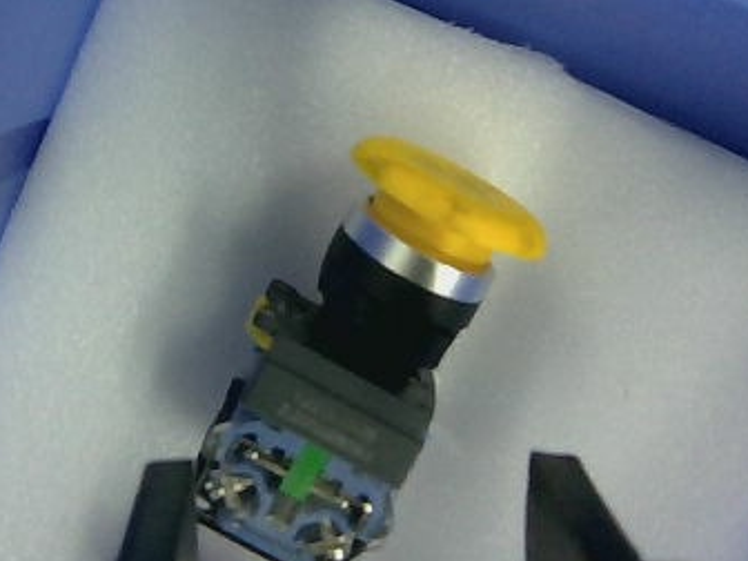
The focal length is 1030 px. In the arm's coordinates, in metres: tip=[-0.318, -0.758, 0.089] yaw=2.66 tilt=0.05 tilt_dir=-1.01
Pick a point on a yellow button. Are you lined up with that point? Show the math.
Yellow button: pixel (379, 372)
Spot straight below the gripper: (357, 448)
Error right in the image ≈ 0.004 m
Error up in the image ≈ 0.013 m
Image right, in the arm's axes = (cos(yaw), sin(yaw)) = (cos(2.66), sin(2.66)) = (-0.886, 0.463)
Image up, in the arm's axes = (-sin(yaw), cos(yaw)) = (-0.463, -0.886)
Move = error right × image right + error up × image up = 0.004 × (-0.886, 0.463) + 0.013 × (-0.463, -0.886) = (-0.010, -0.010) m
Target = tip + move = (-0.318, -0.758) + (-0.010, -0.010) = (-0.328, -0.768) m
Distance to move = √((-0.010)² + (-0.010)²) = 0.014 m
Lined up (within 0.02 m)? 0.014 < 0.02, so yes
